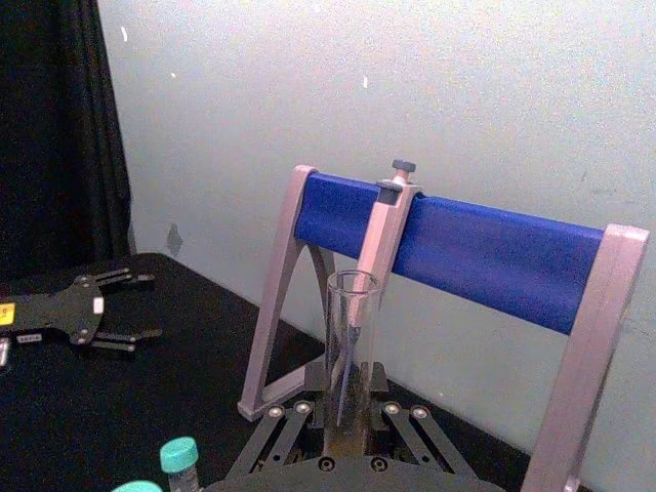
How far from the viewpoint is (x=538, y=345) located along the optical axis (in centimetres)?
39.4

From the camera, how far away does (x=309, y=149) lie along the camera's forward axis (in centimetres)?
54.5

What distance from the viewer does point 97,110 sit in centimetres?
88.9

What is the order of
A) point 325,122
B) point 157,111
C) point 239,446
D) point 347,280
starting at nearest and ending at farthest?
point 347,280, point 239,446, point 325,122, point 157,111

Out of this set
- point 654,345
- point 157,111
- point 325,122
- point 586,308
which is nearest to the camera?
point 586,308

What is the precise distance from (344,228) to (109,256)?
0.83m

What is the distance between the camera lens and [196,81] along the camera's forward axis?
27.03 inches

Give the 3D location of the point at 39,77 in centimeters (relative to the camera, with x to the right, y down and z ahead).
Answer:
(-60.2, -35.6, 84.2)

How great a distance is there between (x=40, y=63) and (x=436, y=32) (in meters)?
0.85

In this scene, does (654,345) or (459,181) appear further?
(459,181)

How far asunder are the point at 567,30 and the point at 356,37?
0.714 ft

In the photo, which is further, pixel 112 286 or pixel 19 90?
pixel 19 90

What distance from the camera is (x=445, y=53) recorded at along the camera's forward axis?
39.2 cm

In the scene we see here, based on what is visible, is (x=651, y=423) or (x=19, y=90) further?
(x=19, y=90)

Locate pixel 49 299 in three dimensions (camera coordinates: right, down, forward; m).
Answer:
(-0.265, 0.051, 0.384)

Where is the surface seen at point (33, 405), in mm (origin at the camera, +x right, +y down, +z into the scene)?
(-325, 177, 445)

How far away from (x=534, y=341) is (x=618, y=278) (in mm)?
186

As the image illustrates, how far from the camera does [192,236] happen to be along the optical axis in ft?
2.67

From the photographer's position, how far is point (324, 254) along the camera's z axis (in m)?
0.46

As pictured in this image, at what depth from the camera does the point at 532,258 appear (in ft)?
0.87

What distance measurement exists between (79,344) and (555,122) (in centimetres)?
46.1

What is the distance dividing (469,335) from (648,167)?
226 millimetres

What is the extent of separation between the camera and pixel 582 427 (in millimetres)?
240
